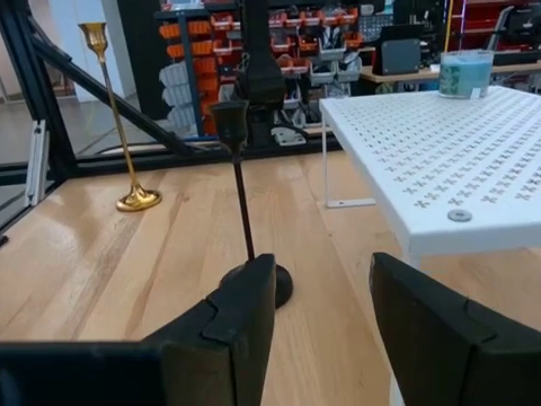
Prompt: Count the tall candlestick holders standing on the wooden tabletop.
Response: There are two tall candlestick holders.

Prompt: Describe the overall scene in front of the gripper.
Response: A wooden tabletop holds tall, slender candlestick holders and a white perforated metal stand with a teal jar on top. Black gripper fingers show at the bottom of the view. Behind the table is a workshop area with racks of orange, red and grey bins.

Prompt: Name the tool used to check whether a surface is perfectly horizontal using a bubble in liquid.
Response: A spirit level

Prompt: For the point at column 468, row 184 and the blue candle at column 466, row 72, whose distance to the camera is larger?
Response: blue candle at column 466, row 72

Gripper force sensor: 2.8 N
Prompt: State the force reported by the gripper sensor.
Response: 2.8 N

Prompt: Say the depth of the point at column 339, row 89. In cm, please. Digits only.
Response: 217.3

